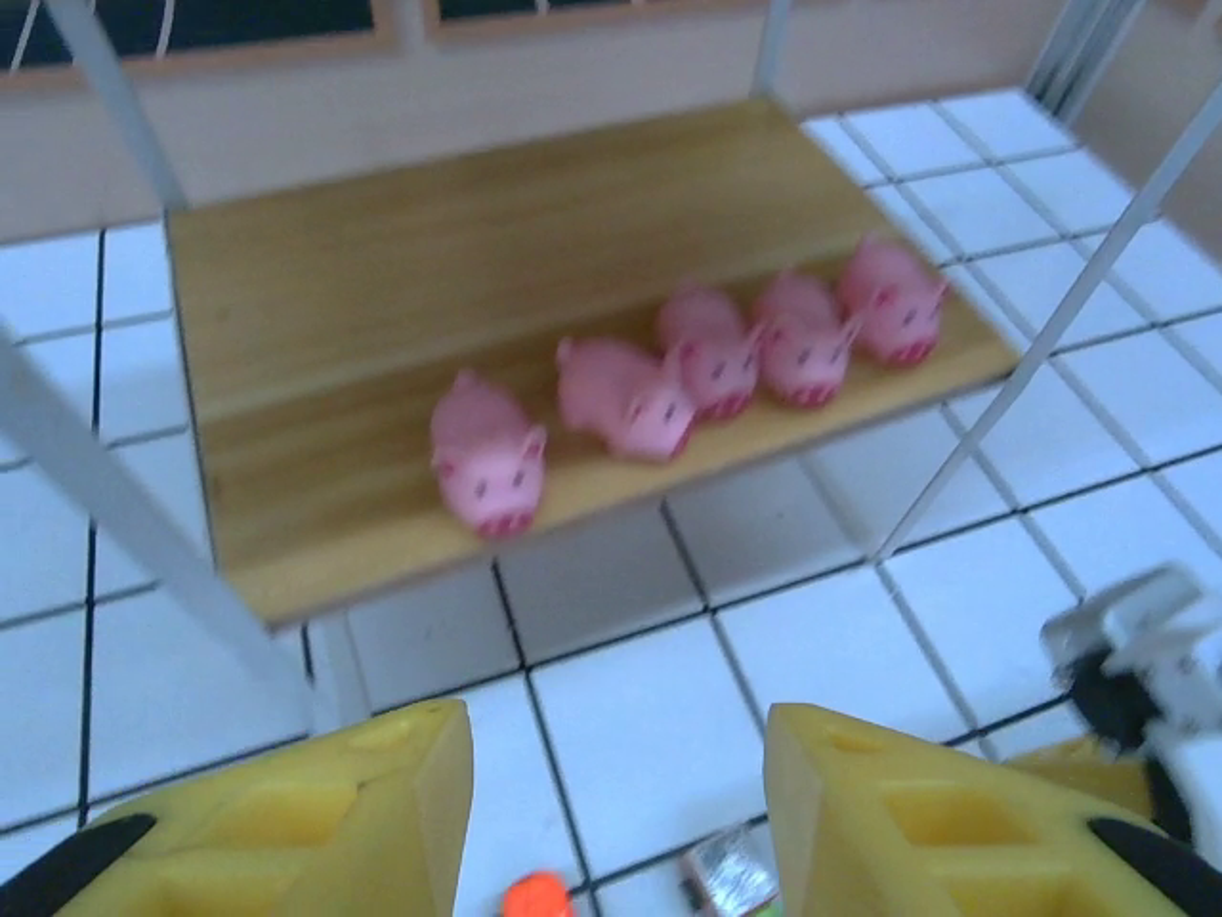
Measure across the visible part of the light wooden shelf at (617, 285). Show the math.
Actual size ≈ 28.7 cm
Edges: (196, 429), (869, 200)
Size in pixels = √((869 − 196)² + (429 − 200)²) = 711 px
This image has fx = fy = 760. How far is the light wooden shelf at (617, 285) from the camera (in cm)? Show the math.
Depth = focal length × actual size / size in pixels = 760 × 28.7 / 711 = 30.7 cm
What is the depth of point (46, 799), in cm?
32.7
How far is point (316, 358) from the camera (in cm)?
26.8
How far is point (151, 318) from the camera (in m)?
0.488
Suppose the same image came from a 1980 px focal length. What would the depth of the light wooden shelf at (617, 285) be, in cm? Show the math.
Depth = focal length × actual size / size in pixels = 1980 × 28.7 / 711 = 79.9 cm
